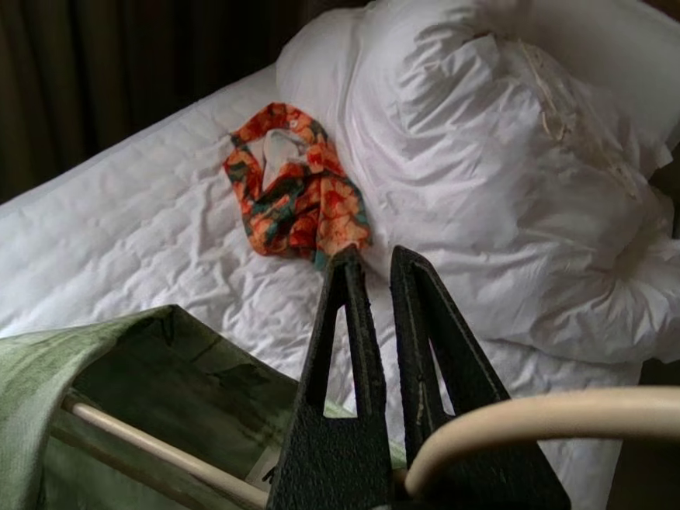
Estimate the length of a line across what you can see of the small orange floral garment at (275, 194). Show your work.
Physical size ≈ 22.2 cm
Edges: (240, 211), (340, 165)
Size in the image = √((340 − 240)² + (211 − 165)²) = 110 px
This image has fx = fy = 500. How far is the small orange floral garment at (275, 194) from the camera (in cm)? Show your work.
Distance = focal length × physical size ÷ size in the image = 500 × 22.2 ÷ 110 = 100.9 cm
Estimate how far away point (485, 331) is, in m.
0.964
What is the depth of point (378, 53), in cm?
97.0
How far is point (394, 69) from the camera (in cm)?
91.6
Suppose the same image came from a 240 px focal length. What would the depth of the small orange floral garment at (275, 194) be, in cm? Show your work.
Distance = focal length × physical size ÷ size in the image = 240 × 22.2 ÷ 110 = 48.4 cm
